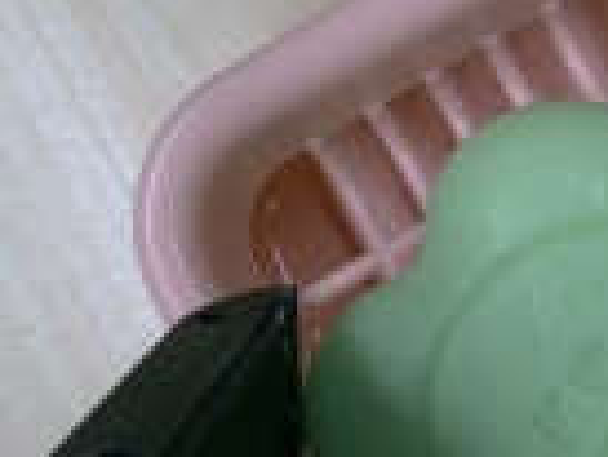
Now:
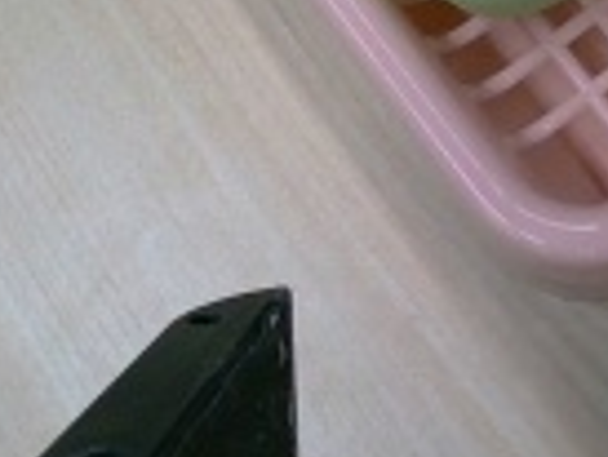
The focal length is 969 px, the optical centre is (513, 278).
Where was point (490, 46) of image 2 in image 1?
out of view
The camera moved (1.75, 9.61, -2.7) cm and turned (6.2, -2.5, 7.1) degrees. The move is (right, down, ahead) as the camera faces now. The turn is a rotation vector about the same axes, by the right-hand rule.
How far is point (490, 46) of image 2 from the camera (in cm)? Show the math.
In image 1: out of view, so can't triangulate
Estimated depth ≈ 15.9 cm
